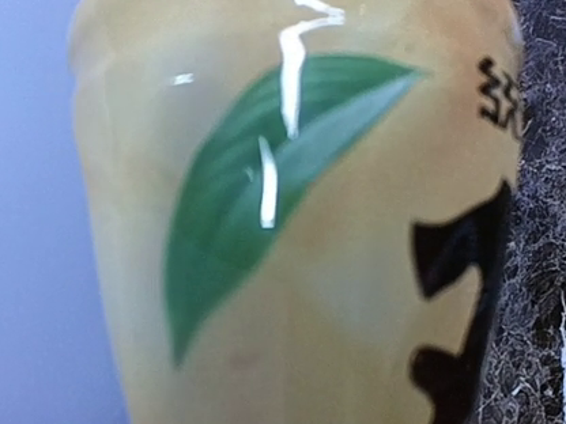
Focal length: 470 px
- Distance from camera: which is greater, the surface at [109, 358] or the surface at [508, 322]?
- The surface at [109, 358] lies farther out.
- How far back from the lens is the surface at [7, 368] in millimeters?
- Somewhere near 494mm.
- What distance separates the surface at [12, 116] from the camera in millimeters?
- Depth: 521mm.
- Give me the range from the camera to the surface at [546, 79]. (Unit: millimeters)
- Its depth is about 478mm.
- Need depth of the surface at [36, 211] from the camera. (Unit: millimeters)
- About 535mm.
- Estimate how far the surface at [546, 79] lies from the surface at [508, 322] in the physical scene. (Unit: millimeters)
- They're about 310mm apart.
